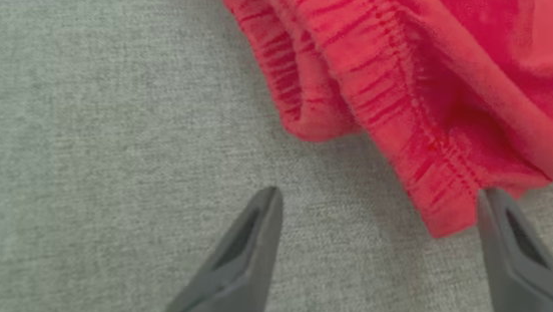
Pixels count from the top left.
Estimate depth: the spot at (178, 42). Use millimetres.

154mm

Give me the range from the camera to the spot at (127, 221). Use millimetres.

126mm

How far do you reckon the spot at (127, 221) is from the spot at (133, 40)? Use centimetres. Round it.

6cm

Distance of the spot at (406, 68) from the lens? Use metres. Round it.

0.10m

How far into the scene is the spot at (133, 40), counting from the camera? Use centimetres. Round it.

15cm

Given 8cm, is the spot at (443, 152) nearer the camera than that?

No

